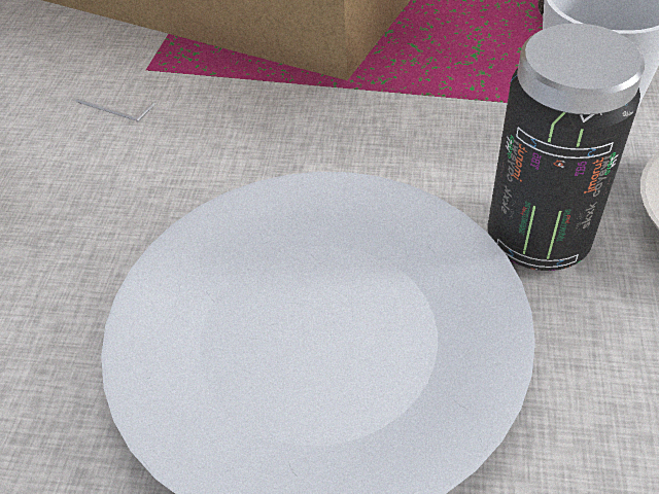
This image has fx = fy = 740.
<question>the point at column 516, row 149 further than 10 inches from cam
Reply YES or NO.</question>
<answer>YES.</answer>
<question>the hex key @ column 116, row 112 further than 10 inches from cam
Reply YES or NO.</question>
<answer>YES.</answer>
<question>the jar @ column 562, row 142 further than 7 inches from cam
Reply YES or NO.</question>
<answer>YES.</answer>
